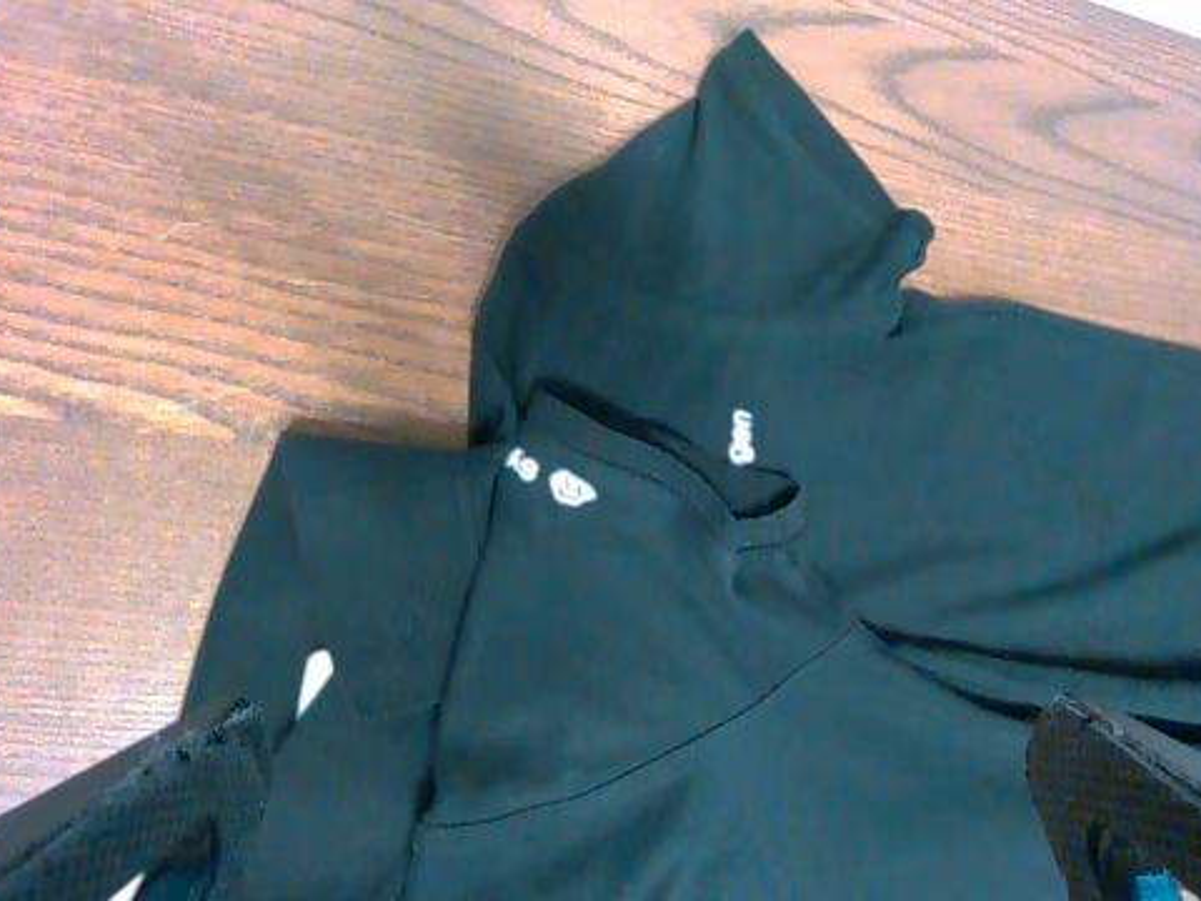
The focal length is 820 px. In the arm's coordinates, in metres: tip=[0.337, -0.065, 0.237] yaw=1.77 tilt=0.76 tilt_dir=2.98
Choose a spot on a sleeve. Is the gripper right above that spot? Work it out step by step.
Sleeve: at (351, 566)
Spot straight below the gripper: (456, 679)
Gap right in the image ≈ -0.042 m
Gap up in the image ≈ 0.041 m
Image right, in the arm's axes = (cos(yaw), sin(yaw)) = (cos(1.77), sin(1.77)) = (-0.198, 0.980)
Image up, in the arm's axes = (-sin(yaw), cos(yaw)) = (-0.980, -0.198)
Move = gap right × image right + gap up × image up = -0.042 × (-0.198, 0.980) + 0.041 × (-0.980, -0.198) = (-0.032, -0.049) m
Target = tip + move = (0.337, -0.065) + (-0.032, -0.049) = (0.305, -0.114) m
Length of the move = √((-0.032)² + (-0.049)²) = 0.059 m
Lined up (within 0.02 m)? 0.059 ≥ 0.02, so no
